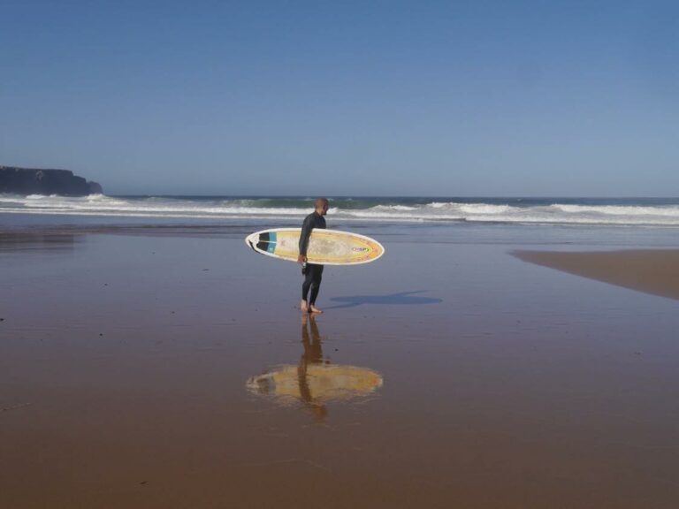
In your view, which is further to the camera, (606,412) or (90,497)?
(606,412)

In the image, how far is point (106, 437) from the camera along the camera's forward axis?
3686mm

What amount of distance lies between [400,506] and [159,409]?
6.30 feet

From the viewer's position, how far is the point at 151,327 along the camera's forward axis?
6699 millimetres

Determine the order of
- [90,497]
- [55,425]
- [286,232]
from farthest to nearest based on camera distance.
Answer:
[286,232], [55,425], [90,497]

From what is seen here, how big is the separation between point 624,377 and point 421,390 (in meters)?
1.69

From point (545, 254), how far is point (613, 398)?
10.7 metres

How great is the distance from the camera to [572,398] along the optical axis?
4496 millimetres

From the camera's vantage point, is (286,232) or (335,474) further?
(286,232)

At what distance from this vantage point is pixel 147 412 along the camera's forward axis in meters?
4.13

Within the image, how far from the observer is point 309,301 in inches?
311

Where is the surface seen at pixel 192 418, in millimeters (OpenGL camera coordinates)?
(-934, -1040, -4031)

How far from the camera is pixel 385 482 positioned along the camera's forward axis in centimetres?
318

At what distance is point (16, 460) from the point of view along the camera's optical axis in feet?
11.0

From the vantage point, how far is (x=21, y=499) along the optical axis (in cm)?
297

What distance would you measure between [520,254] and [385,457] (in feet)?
40.0

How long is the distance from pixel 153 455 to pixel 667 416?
3220 millimetres

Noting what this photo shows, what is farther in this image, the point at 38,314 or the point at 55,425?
the point at 38,314

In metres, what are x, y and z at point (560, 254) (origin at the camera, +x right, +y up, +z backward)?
(5.25, 0.01, -15.05)

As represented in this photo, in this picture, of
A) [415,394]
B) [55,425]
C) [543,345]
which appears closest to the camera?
[55,425]

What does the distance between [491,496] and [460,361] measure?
2418mm

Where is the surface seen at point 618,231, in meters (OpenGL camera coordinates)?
(10.96, 0.89, -24.97)

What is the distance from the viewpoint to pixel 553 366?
5367 millimetres
